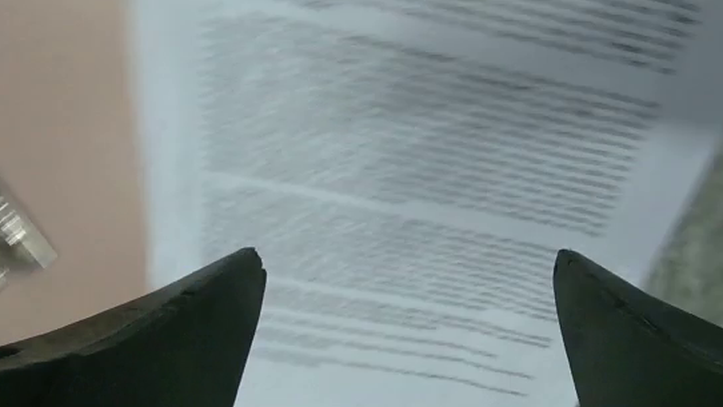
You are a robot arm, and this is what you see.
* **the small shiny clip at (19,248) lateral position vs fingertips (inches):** left by 6.9
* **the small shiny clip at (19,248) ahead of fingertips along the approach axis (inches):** 1.9
